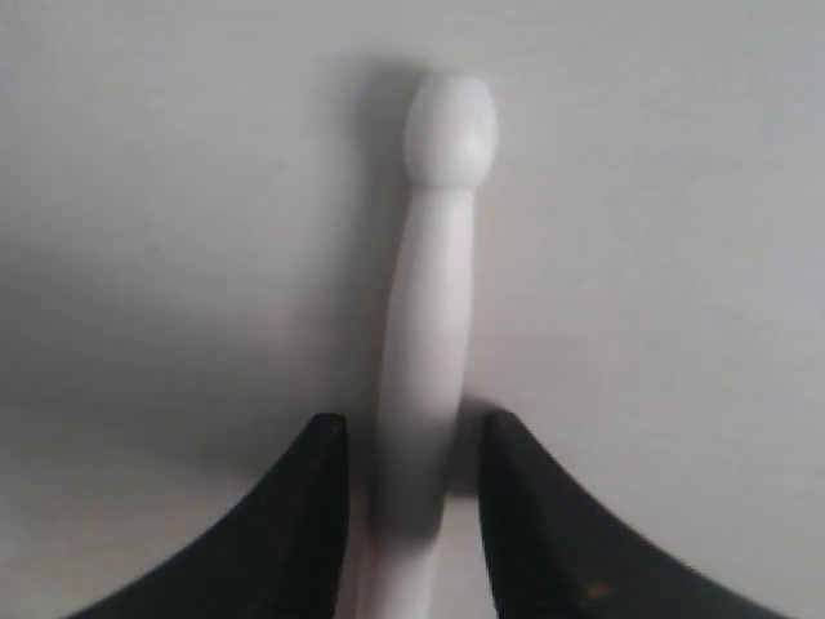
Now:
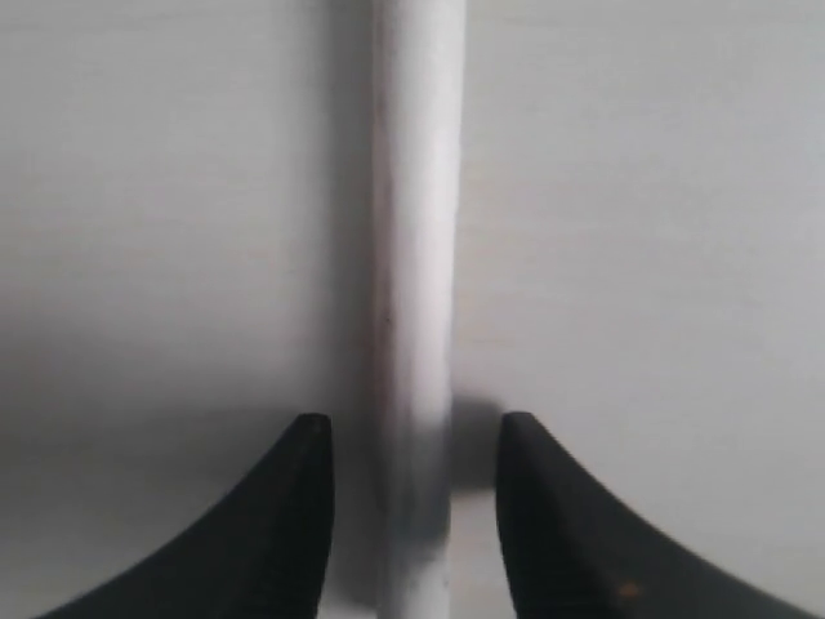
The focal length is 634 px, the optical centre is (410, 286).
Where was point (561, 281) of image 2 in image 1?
out of view
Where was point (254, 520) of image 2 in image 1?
on the gripper
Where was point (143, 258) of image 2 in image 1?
out of view
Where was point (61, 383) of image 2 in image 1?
out of view
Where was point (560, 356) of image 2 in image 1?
out of view
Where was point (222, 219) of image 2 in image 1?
out of view
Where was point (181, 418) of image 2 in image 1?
out of view
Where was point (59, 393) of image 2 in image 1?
out of view
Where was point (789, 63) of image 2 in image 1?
out of view
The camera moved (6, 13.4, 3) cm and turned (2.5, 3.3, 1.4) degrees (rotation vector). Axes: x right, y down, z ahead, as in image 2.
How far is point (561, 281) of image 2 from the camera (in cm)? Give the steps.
Same point in image 1: out of view, so can't triangulate
Estimated depth ≈ 12.1 cm
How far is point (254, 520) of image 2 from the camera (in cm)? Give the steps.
Same point in image 1: it moves with the camera, so can't triangulate
Estimated depth ≈ 8.0 cm
